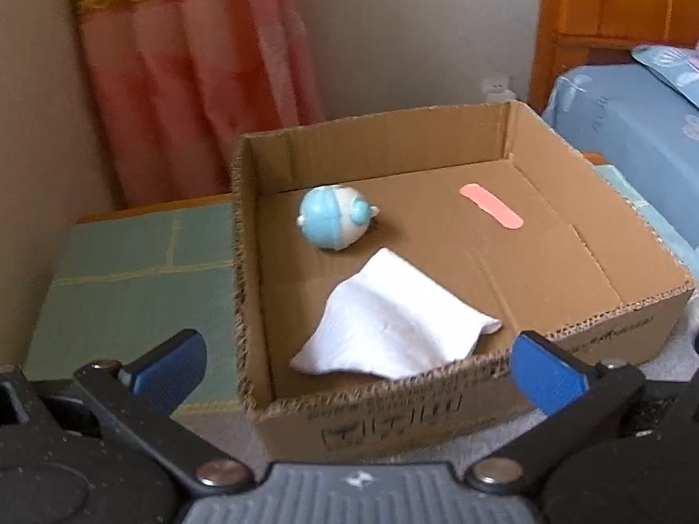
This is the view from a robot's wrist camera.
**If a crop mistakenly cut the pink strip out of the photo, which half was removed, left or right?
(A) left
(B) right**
B

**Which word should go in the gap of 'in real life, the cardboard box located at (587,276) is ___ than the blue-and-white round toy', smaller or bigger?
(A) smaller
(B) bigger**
B

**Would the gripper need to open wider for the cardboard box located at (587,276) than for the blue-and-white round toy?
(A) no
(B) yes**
B

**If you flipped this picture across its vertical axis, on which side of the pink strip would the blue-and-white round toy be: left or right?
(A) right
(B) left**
A

